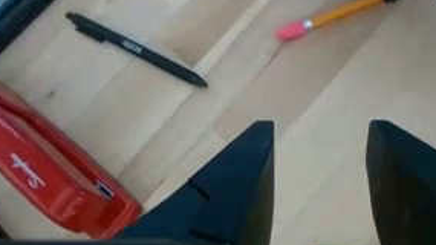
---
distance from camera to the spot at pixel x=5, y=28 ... 0.447 metres
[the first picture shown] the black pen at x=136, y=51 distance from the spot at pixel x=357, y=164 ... 0.202 metres
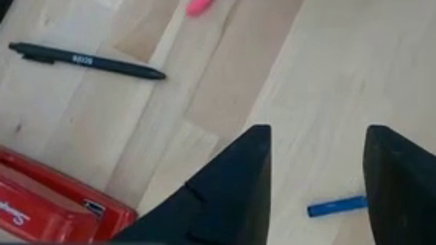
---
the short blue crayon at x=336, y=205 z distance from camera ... 0.346 metres
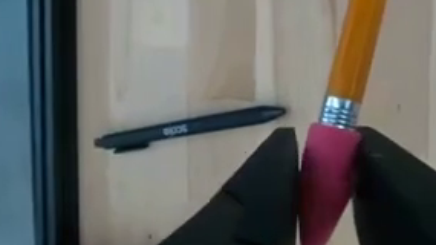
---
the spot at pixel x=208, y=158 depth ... 0.301 metres
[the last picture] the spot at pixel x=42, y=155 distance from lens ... 0.366 metres
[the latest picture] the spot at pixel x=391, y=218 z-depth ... 0.072 metres
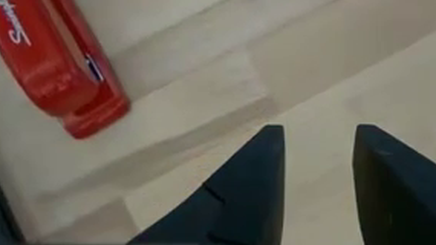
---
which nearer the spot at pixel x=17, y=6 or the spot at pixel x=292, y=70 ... the spot at pixel x=17, y=6
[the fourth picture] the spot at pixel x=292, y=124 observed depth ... 0.309 metres
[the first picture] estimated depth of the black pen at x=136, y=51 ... 0.421 metres
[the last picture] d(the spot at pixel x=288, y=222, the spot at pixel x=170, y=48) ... 0.130 metres
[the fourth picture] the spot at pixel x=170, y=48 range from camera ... 0.312 metres
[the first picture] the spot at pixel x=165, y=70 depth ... 0.417 metres
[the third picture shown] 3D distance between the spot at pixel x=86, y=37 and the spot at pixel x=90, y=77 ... 0.028 metres
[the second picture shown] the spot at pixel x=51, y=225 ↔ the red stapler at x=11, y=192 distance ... 0.039 metres
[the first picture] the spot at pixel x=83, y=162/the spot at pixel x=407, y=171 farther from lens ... the spot at pixel x=83, y=162
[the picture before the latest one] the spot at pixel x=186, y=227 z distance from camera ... 0.066 metres
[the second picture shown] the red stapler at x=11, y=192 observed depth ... 0.363 metres
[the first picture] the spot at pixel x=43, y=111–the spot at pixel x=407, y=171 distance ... 0.399 metres
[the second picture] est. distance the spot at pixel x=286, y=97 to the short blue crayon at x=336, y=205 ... 0.086 metres
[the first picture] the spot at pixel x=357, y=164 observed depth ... 0.362 metres
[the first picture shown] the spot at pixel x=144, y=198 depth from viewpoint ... 0.398 metres
